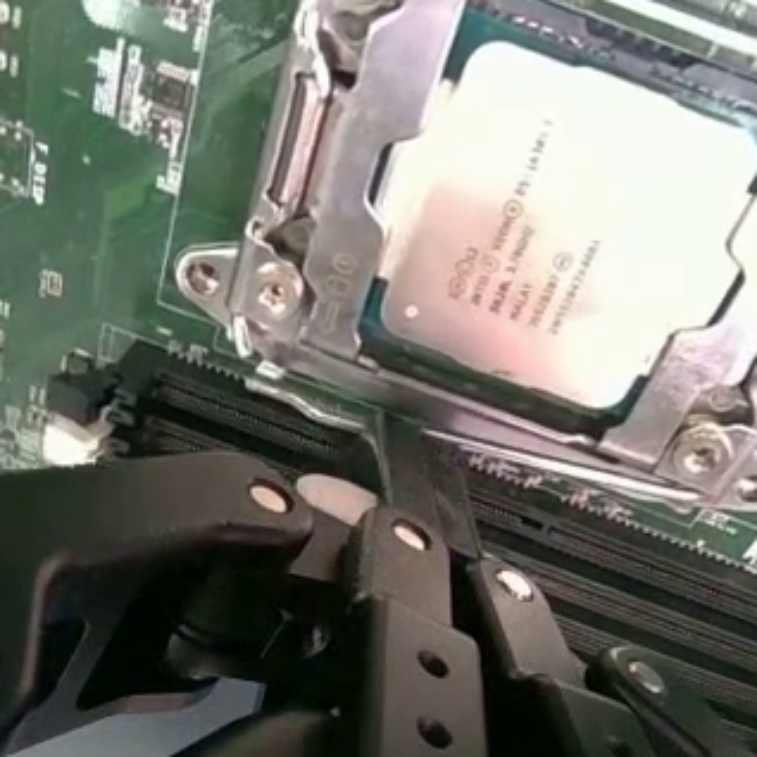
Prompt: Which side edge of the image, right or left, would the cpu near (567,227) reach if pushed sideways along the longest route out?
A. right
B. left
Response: B

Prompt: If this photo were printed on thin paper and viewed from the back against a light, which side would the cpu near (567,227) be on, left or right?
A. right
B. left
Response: B

